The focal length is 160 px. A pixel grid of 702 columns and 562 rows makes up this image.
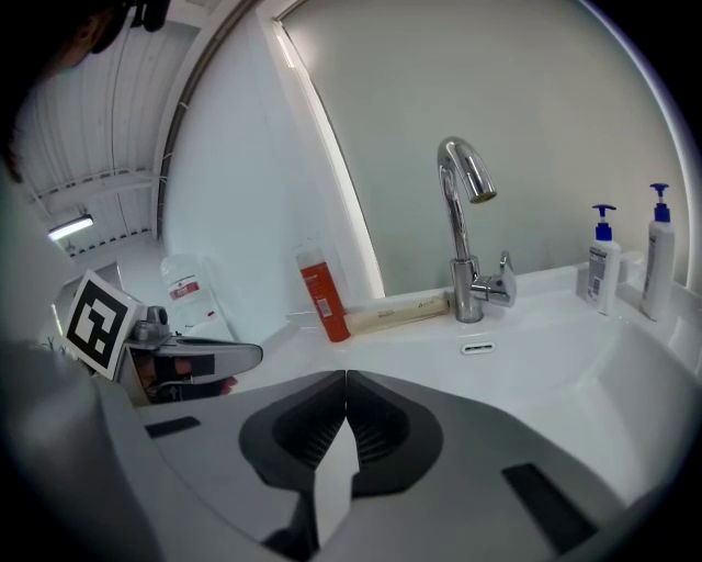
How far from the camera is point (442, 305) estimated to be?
0.28 m

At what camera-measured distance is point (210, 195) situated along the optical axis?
24.32 inches

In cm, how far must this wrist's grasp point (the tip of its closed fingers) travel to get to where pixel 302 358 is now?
29.6

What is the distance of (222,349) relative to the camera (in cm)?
12.3

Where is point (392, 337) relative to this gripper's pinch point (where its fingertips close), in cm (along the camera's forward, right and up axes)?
(18.8, 8.5, -4.3)

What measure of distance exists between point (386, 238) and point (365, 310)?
0.741 ft

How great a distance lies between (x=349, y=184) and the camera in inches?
18.29

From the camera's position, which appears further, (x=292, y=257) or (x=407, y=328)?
(x=292, y=257)

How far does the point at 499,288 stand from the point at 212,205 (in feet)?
3.50

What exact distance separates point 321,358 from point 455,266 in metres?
0.31

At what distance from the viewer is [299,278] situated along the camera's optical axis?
1.621 ft

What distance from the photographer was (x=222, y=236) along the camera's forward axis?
0.66 metres

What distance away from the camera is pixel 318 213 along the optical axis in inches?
15.19

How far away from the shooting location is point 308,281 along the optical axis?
33.3 centimetres

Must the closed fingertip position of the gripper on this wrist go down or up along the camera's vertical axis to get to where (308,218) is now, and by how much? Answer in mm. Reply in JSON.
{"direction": "up", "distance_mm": 226}

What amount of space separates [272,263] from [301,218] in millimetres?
206

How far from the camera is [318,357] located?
342mm

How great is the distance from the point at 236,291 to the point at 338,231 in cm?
64.7

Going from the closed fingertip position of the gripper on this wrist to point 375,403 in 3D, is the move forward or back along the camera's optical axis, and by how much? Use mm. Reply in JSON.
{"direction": "back", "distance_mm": 29}

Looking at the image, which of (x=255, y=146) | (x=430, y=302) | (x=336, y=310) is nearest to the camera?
(x=430, y=302)

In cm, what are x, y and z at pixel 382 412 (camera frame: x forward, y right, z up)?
(7.2, 1.7, -6.5)

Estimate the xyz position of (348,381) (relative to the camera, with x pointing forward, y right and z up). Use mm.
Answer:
(99, -1, -62)

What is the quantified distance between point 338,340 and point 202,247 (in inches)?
42.75

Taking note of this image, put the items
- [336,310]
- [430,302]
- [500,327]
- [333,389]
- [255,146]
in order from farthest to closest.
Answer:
1. [255,146]
2. [336,310]
3. [430,302]
4. [500,327]
5. [333,389]

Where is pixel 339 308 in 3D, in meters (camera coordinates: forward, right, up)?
(0.353, -0.022, -0.050)

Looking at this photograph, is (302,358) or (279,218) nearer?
(302,358)

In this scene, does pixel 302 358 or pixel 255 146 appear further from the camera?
pixel 255 146
